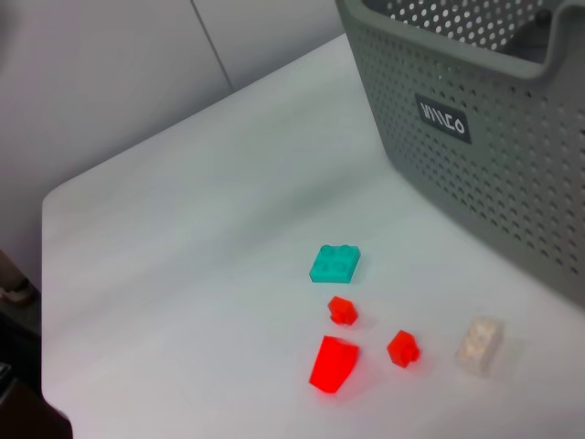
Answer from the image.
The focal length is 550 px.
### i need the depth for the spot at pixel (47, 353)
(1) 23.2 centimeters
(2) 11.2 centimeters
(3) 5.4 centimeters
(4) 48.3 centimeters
4

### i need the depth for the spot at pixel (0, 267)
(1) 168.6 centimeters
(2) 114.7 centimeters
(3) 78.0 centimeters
1

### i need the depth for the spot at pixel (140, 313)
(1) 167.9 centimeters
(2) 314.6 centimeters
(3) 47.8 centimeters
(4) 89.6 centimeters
3

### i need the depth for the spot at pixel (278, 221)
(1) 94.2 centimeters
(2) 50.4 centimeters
2

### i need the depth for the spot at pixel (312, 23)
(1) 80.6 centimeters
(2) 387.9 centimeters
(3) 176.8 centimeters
1

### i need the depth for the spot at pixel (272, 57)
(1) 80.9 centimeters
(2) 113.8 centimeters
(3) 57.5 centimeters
1

